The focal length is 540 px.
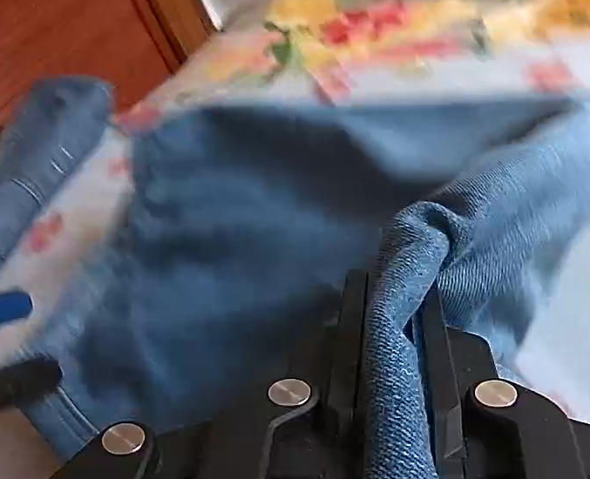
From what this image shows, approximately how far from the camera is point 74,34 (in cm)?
117.9

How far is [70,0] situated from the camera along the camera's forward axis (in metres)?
1.16

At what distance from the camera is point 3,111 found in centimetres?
102.1

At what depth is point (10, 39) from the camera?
3.343 ft

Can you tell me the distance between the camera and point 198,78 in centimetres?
129.8

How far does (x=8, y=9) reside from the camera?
1.00 meters

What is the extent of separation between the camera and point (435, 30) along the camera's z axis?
3.363 feet

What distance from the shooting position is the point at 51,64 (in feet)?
3.69
